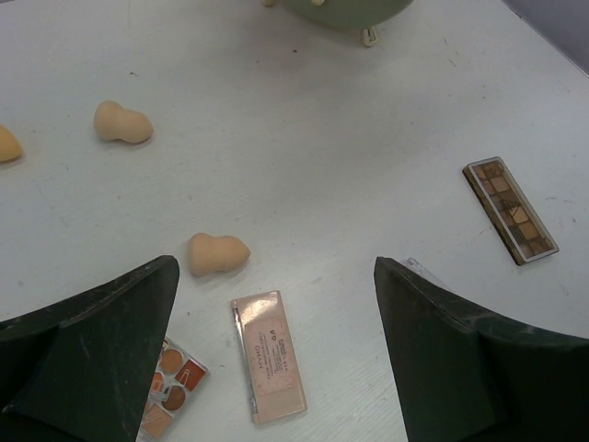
[INFO] the multicolour palette at pixel (170, 387) camera range (centimetres): 30
[INFO] the pink palette at pixel (268, 355) depth from viewpoint (centimetres): 31
[INFO] Euclidean the peach sponge at pixel (218, 254)–the multicolour palette at pixel (170, 387) (centimetres): 12
[INFO] the peach sponge at pixel (218, 254) estimated length (centimetres): 6
[INFO] depth to the peach sponge at pixel (218, 254) (centimetres): 32
[INFO] the peach sponge at pixel (218, 254) aperture needed (centimetres): 3
